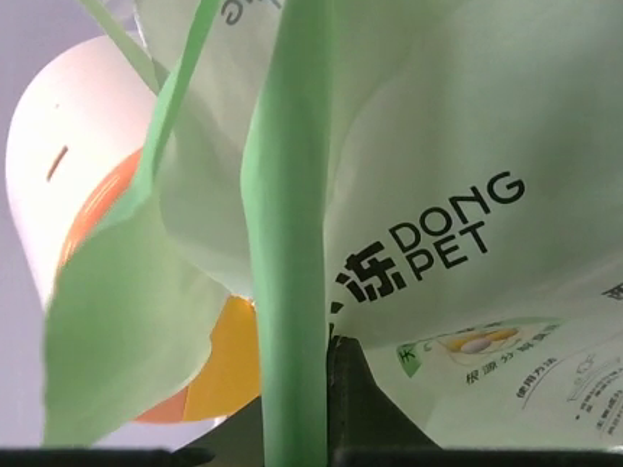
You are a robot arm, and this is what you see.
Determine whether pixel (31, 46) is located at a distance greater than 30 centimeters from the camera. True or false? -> true
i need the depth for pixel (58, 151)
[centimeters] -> 32.6 centimeters
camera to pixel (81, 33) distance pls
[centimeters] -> 45.5 centimeters
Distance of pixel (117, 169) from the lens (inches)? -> 11.0 inches
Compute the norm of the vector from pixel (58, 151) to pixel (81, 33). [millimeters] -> 171 millimeters
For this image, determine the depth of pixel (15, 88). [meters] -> 0.450 meters
